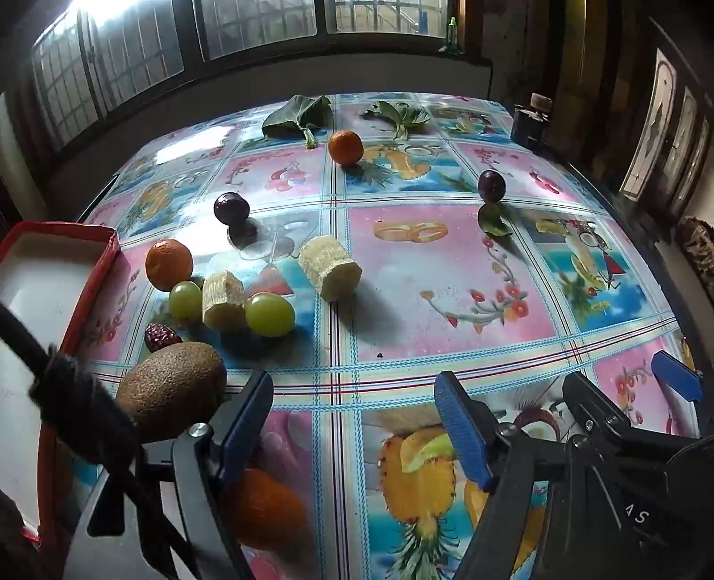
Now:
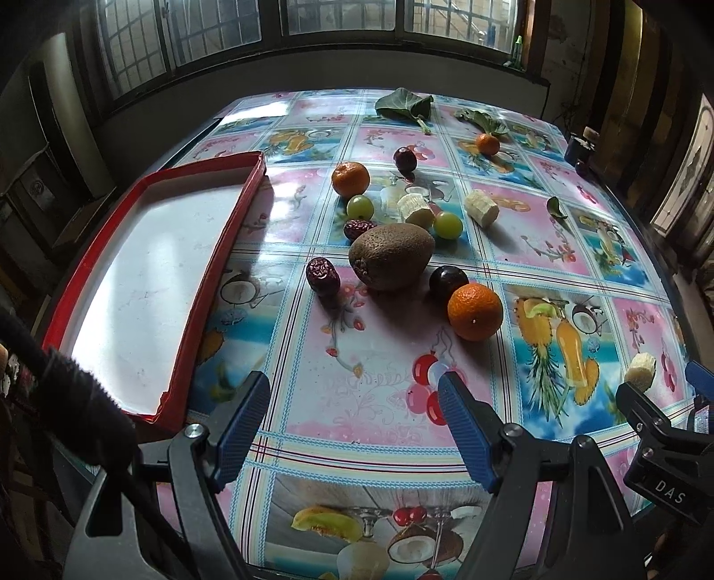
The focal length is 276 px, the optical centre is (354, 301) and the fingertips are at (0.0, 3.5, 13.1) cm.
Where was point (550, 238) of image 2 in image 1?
[482, 281]
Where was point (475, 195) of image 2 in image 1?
[318, 247]
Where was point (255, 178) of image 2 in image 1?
[102, 266]
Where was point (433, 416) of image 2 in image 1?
out of view
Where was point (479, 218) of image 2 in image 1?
[319, 288]
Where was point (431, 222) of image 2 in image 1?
[243, 315]
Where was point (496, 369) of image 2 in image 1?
[331, 563]
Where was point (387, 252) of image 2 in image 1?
[139, 408]
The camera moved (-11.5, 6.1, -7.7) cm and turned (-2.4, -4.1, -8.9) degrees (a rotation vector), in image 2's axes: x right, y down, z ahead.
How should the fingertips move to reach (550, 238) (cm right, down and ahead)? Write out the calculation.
Match in image 1: (482, 281)
Lens distortion: too large to triangulate
Depth by eye ≈ 23.1 cm
Right of the camera ≈ 20.8 cm
Down from the camera ≈ -6.6 cm
From the fingertips = (right, down, depth) - fingertips = (20.8, -6.6, 23.1) - (0.0, 3.5, 13.1) = (20.8, -10.1, 10.0) cm
Is that point where the fingertips would close? no
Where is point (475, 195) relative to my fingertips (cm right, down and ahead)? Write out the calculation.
Match in image 1: (318, 247)
Lens distortion: too large to triangulate
Depth by eye ≈ 22.6 cm
Right of the camera ≈ 11.3 cm
Down from the camera ≈ -9.9 cm
From the fingertips = (right, down, depth) - fingertips = (11.3, -9.9, 22.6) - (0.0, 3.5, 13.1) = (11.3, -13.4, 9.5) cm
Is that point where the fingertips would close? no
